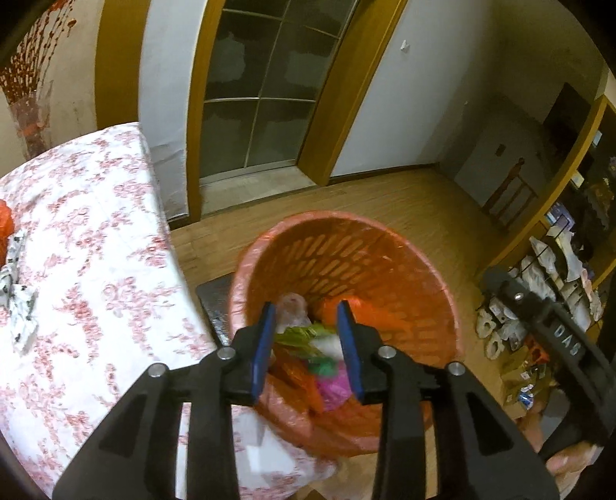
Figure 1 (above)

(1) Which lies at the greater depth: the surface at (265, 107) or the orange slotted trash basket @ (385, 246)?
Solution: The surface at (265, 107), I'd say.
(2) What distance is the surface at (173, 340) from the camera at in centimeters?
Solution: The depth is 14.6 cm.
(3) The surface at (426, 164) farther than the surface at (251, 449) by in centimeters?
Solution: Roughly 277.3 cm farther from the camera.
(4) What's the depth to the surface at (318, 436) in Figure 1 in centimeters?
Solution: Estimated at 13.8 cm.
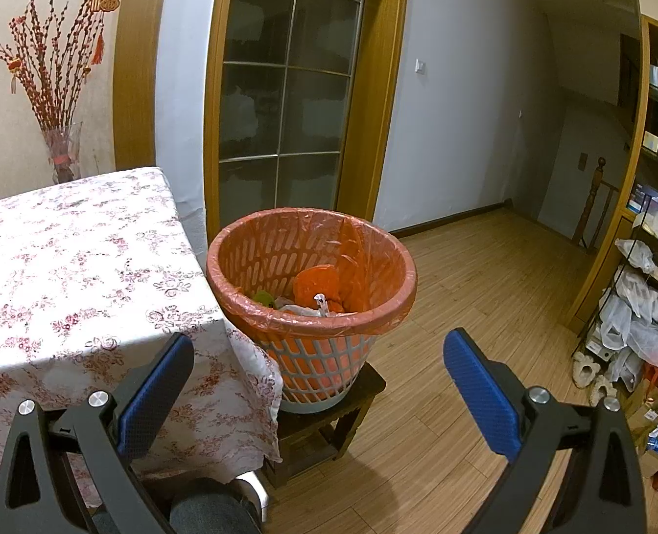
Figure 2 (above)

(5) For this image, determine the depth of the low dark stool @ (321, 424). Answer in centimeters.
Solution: Approximately 50.9 cm.
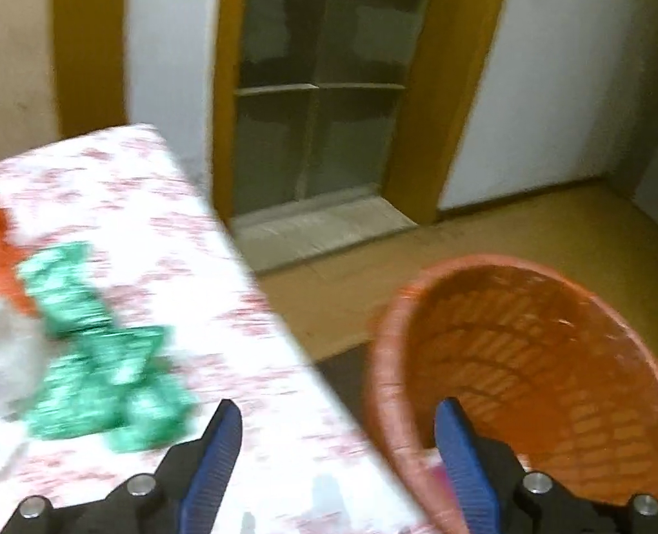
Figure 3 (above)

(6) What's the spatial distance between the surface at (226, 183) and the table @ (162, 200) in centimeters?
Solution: Just about 75.5 cm.
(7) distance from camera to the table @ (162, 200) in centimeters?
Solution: About 31.8 cm from the camera.
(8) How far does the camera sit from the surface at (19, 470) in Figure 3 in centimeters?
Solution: Maybe 12.9 cm.
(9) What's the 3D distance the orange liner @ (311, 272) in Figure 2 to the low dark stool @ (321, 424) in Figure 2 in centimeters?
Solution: It's about 28.5 cm.
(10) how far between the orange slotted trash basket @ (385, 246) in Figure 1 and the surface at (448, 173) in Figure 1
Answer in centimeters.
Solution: Estimated: 417.8 cm.
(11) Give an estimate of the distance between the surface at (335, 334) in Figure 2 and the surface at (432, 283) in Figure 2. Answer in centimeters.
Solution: It's about 158.3 cm.
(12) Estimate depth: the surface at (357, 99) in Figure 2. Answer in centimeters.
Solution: Its depth is about 161.2 cm.
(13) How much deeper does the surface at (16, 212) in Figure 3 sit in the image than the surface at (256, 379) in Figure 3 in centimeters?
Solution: I'd say 8.0 cm.
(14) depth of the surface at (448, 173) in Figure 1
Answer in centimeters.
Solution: Its depth is about 346.5 cm.
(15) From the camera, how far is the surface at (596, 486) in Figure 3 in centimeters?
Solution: Depth: 27.3 cm.
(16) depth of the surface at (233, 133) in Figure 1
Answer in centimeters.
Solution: The depth is 123.7 cm.
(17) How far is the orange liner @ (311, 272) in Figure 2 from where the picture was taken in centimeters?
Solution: That's 50.1 cm.
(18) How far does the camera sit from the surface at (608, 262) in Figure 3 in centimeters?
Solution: Maybe 195.9 cm.
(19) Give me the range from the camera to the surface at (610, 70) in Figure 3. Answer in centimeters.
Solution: Around 193.5 cm.
